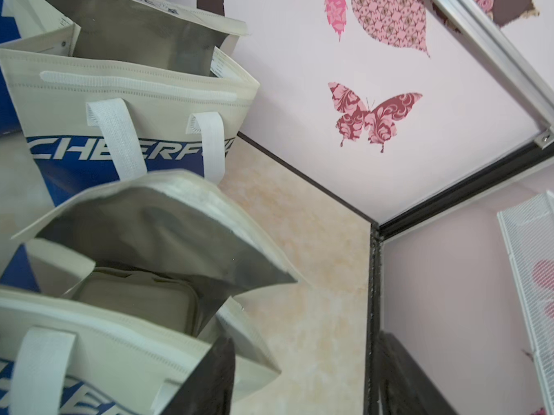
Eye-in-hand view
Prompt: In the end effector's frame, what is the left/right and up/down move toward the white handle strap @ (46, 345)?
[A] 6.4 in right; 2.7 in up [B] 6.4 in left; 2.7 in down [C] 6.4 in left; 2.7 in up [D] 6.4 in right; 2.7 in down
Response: B

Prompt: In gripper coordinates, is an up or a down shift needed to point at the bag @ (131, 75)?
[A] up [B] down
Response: A

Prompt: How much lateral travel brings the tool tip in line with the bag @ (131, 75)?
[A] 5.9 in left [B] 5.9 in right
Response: A

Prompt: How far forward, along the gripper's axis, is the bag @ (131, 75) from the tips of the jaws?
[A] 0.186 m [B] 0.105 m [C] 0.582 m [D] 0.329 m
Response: A

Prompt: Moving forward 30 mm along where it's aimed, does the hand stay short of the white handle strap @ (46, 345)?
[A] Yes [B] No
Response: A

